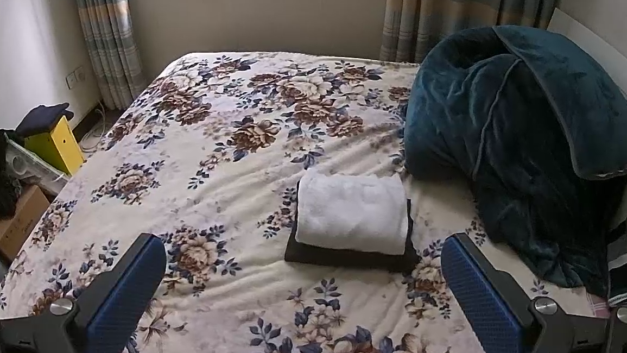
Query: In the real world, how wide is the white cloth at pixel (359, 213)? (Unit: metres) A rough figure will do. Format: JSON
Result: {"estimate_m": 0.25}
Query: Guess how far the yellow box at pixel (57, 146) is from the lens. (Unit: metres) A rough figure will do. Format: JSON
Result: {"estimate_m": 1.26}
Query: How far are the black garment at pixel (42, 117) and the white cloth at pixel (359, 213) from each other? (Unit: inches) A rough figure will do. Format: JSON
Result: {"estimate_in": 60}
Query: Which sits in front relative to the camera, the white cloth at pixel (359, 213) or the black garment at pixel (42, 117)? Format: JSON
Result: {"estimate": "white cloth"}
